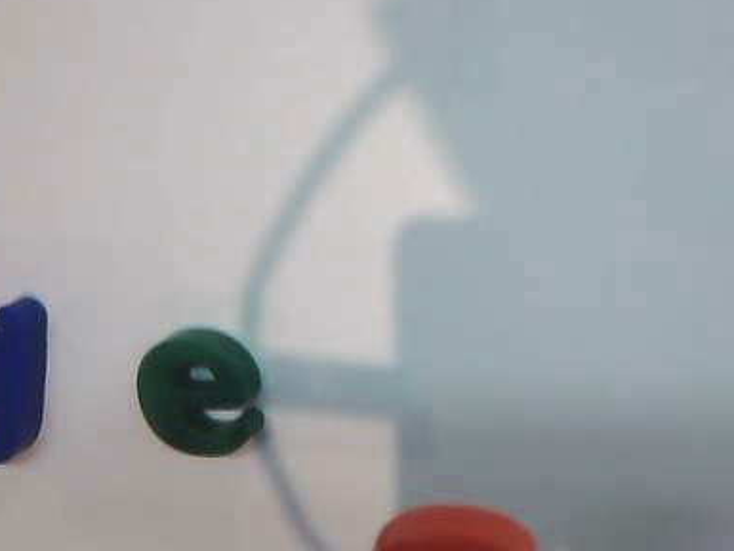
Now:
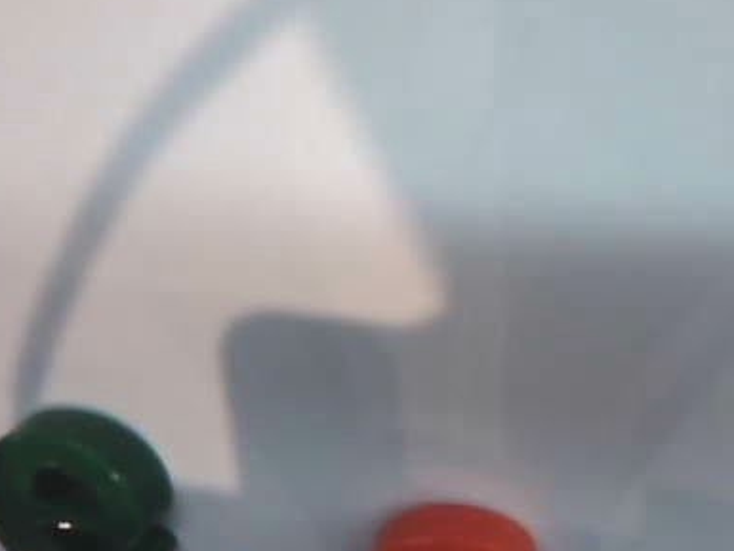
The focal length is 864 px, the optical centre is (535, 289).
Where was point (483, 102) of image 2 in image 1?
[440, 104]
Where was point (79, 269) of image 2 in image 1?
[207, 232]
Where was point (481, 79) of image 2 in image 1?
[437, 92]
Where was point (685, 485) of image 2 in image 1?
[579, 330]
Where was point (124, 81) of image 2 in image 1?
[238, 113]
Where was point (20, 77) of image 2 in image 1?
[176, 117]
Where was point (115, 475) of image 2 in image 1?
[228, 366]
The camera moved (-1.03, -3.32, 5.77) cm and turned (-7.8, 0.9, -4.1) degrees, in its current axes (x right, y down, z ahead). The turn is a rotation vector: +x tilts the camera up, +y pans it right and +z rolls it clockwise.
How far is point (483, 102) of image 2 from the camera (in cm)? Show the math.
Same point in image 1: (440, 104)
Lens distortion: small
Corrected for the turn = (440, 104) rotated by (7.8, -0.9, 4.1) degrees = (440, -31)
Shift in y = -31 - 102 = -133 px
Pixels from centre = -31 - 289 = -320 px
Depth = (focal length × move down - pixels from centre × move ahead) / shift = (864 × (-3.32) - (-320) × 5.77) / (-133) = (-2868.48 - (-1846.4)) / (-133) = -1022.08 / (-133) = 7.7 cm
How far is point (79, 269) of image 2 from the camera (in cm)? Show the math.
Same point in image 1: (207, 232)
Lens distortion: small
Corrected for the turn = (207, 232) rotated by (7.8, -0.9, 4.1) degrees = (194, 87)
Shift in y = 87 - 269 = -182 px
Pixels from centre = 87 - 289 = -202 px
Depth = (focal length × move down - pixels from centre × move ahead) / shift = (864 × (-3.32) - (-202) × 5.77) / (-182) = (-2868.48 - (-1165.54)) / (-182) = -1702.94 / (-182) = 9.4 cm
